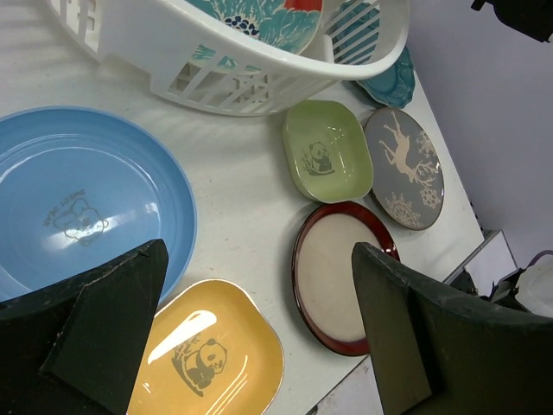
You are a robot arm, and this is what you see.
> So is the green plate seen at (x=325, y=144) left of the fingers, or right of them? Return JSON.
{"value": "right"}
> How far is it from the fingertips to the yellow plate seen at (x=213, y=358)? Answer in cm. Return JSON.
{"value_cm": 24.2}
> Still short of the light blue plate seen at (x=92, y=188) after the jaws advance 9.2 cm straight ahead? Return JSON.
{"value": true}
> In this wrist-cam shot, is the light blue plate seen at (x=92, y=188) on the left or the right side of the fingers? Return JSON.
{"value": "left"}
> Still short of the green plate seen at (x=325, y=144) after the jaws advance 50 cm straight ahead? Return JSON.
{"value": false}
